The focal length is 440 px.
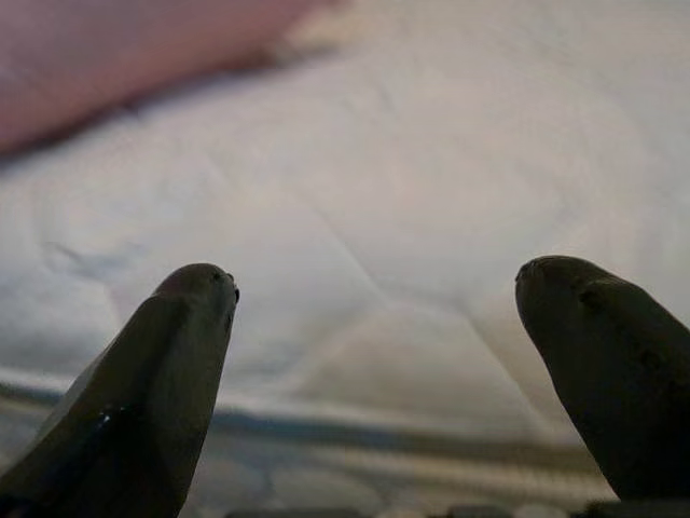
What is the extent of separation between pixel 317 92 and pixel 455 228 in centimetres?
16.8

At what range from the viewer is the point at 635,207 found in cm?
19.4

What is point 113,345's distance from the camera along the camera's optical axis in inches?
2.66

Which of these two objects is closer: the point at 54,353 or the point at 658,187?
the point at 658,187

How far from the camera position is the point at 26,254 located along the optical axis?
24.0cm

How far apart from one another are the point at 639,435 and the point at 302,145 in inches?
8.85

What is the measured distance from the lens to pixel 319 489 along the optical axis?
24.1 centimetres

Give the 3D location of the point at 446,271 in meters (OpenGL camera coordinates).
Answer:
(0.045, -0.007, -0.192)

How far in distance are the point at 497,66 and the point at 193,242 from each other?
0.246 m

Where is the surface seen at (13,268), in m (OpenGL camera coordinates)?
(-0.182, -0.007, -0.238)

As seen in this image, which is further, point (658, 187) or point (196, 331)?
point (658, 187)

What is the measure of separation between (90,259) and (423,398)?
0.609 feet

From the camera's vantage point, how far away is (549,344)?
92mm

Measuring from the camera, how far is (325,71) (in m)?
0.342

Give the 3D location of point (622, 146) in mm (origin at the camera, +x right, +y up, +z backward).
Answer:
(142, 56, -221)

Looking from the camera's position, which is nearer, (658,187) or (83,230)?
(658,187)

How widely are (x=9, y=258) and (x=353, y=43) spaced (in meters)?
0.311

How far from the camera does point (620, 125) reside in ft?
0.767

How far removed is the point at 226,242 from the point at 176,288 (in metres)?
0.138

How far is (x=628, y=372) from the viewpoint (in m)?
0.068

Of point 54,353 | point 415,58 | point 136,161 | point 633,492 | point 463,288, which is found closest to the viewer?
point 633,492

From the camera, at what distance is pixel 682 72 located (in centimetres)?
26.8

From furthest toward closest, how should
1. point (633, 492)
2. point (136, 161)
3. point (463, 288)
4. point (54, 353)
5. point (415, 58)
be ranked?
point (415, 58) > point (136, 161) > point (54, 353) > point (463, 288) > point (633, 492)
